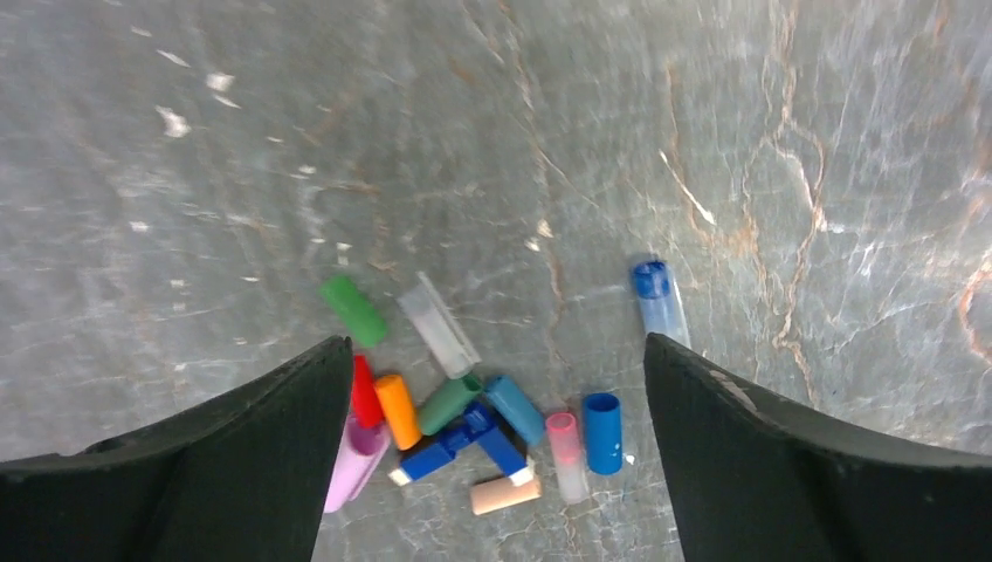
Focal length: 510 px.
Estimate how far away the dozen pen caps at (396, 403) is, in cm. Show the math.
True size ≈ 3.3 cm
Edge pixels: (386, 374), (412, 446)
Size in pixels = √((412 − 386)² + (446 − 374)²) = 77 px
Depth = focal length × true size ÷ size in pixels = 510 × 3.3 ÷ 77 = 21.9 cm
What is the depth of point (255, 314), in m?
0.211
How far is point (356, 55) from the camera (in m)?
0.174
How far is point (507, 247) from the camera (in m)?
0.194
